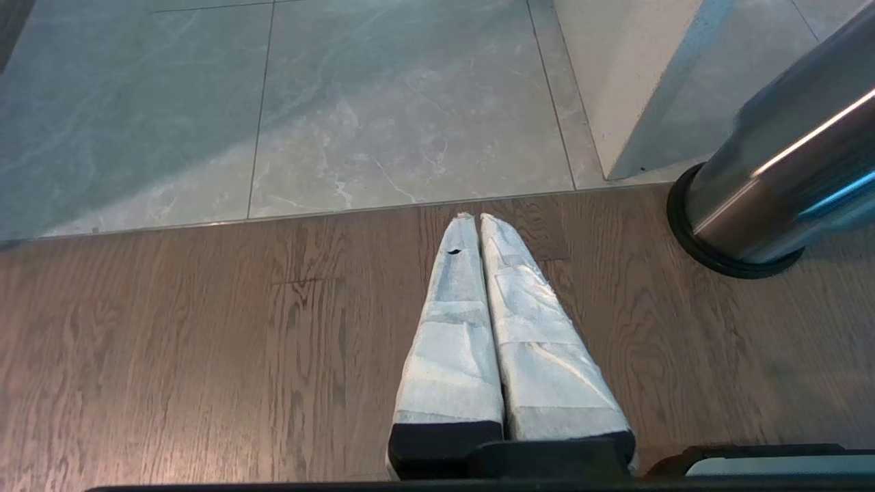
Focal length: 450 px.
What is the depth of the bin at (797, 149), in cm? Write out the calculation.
Physical size ≈ 20.7 cm
Opposite edges: (755, 95), (855, 221)
Size in the image = √((855 − 755)² + (221 − 95)²) = 161 px
Distance from the camera = focal length × physical size ÷ size in the image = 450 × 20.7 ÷ 161 = 57.9 cm
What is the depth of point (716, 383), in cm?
67.5
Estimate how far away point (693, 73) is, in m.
0.936
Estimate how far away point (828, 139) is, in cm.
49.6
